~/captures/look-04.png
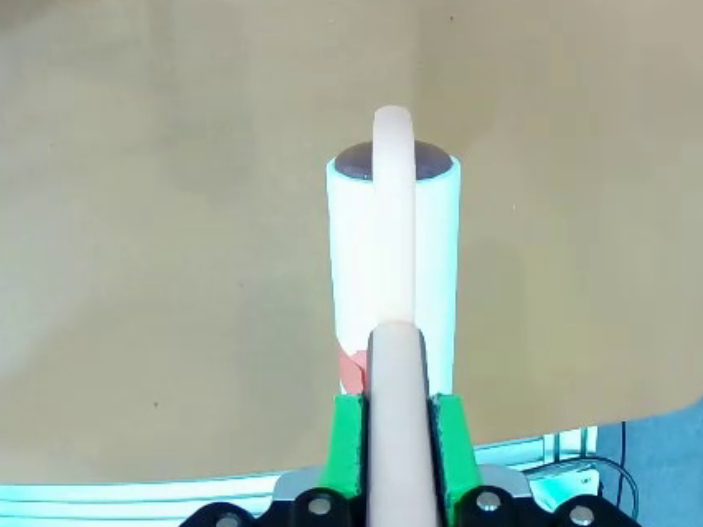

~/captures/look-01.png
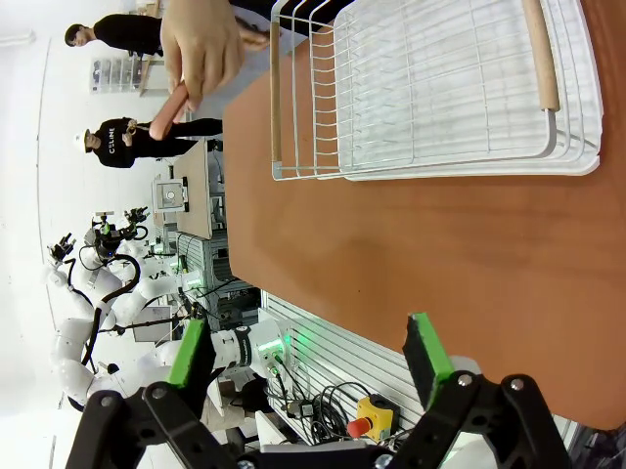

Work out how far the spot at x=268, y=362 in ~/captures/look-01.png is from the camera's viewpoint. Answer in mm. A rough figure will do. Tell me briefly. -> Roughly 1074 mm from the viewpoint.
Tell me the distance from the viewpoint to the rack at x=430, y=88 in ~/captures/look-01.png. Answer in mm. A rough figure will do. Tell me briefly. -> The camera is 438 mm from the rack at x=430, y=88 in ~/captures/look-01.png.
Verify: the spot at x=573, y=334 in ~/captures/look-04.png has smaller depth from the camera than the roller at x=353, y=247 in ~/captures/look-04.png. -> nope
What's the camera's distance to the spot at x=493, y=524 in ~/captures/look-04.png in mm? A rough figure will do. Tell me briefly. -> 95 mm from the camera.
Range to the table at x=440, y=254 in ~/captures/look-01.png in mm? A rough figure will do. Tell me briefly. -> 454 mm.
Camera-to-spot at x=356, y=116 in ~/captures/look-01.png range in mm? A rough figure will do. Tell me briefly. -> It's roughly 584 mm from the lens.
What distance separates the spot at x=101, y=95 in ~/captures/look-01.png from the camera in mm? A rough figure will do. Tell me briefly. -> That's 3751 mm.
